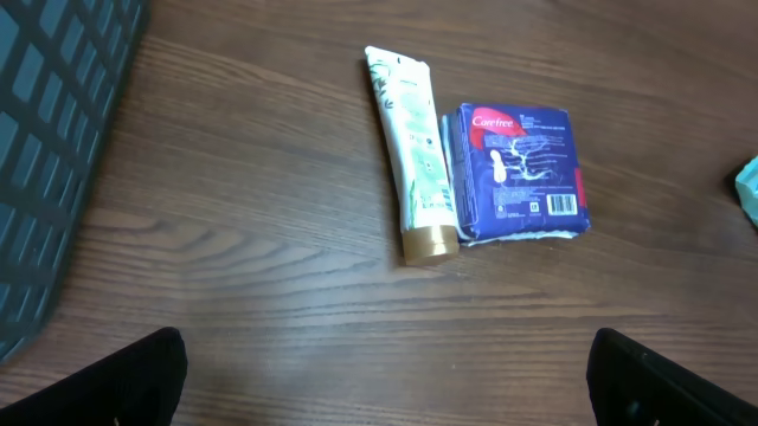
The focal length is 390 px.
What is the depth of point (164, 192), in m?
0.31
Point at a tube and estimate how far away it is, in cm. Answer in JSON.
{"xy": [400, 82], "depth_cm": 36.4}
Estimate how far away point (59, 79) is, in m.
0.22
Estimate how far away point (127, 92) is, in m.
0.33
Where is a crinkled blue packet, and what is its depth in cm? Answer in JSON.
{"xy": [514, 173], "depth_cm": 34.1}
